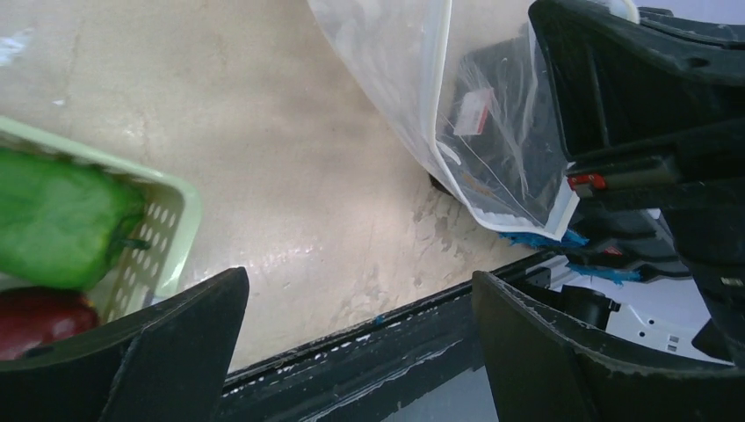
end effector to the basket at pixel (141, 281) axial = 3.8 cm
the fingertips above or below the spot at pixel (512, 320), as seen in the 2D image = above
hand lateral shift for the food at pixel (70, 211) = 14.6 cm to the left
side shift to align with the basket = 13.3 cm to the left
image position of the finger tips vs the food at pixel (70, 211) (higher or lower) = lower
